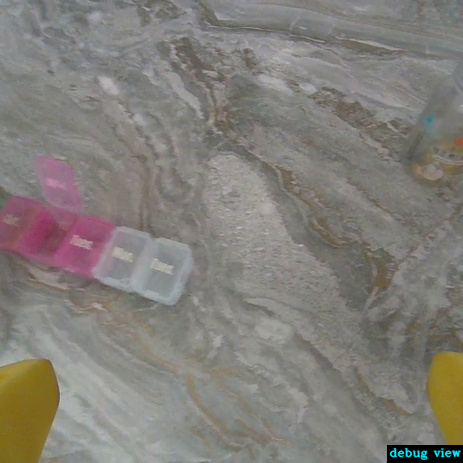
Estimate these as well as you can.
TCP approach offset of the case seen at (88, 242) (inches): 6.2
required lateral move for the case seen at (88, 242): left
